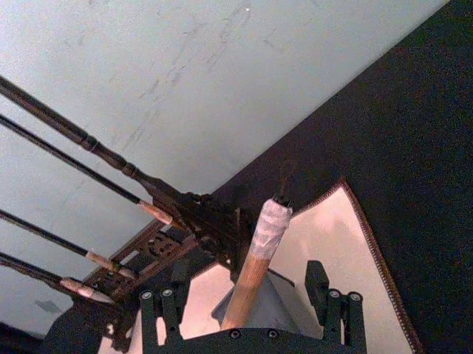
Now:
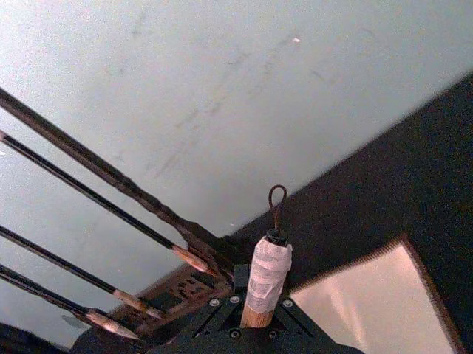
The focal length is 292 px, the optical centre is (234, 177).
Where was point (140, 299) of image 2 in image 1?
[112, 260]
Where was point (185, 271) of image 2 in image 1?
[153, 227]
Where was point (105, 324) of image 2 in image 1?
[79, 290]
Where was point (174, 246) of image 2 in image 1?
[140, 201]
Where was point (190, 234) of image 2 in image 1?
[155, 189]
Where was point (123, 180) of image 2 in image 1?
[88, 138]
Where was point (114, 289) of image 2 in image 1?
[87, 252]
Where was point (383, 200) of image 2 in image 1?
[329, 154]
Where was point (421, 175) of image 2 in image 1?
[359, 129]
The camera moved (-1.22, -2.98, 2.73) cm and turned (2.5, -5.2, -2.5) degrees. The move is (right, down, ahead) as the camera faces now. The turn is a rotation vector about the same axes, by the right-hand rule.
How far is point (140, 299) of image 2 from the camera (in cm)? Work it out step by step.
Same point in image 1: (112, 260)
Lens distortion: small
Corrected for the turn = (112, 260) rotated by (-2.5, 5.2, 2.5) degrees = (137, 266)
Disparity in y = 266 − 299 = -33 px
Pixels from centre = 266 − 177 = 89 px
Depth = (focal length × move down − pixels from centre × move ahead) / disparity = (292 × (-2.98) − 89 × 2.73) / (-33) = (-870.16 − 242.97) / (-33) = -1113.13 / (-33) = 33.7 cm
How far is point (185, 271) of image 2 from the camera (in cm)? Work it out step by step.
Same point in image 1: (153, 227)
Lens distortion: small
Corrected for the turn = (153, 227) rotated by (-2.5, 5.2, 2.5) degrees = (178, 236)
Disparity in y = 236 − 271 = -35 px
Pixels from centre = 236 − 177 = 59 px
Depth = (focal length × move down − pixels from centre × move ahead) / disparity = (292 × (-2.98) − 59 × 2.73) / (-35) = (-870.16 − 161.07) / (-35) = -1031.23 / (-35) = 29.5 cm
